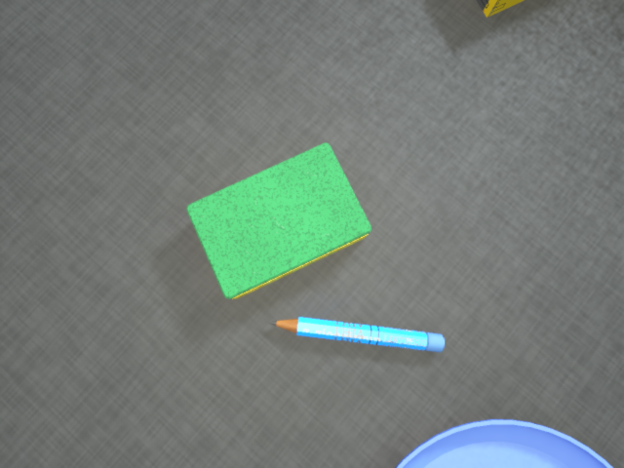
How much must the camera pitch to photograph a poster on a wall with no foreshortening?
81 degrees.
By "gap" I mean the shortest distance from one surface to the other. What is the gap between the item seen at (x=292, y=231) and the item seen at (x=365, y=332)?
21 millimetres.
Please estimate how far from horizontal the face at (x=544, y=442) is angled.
26 degrees.
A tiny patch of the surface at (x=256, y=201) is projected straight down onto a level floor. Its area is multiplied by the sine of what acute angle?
90 degrees.
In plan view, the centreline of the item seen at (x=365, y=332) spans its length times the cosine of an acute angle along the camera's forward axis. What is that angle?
83 degrees.
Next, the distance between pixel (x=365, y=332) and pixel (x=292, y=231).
74 millimetres.
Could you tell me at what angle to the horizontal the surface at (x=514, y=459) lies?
0 degrees.
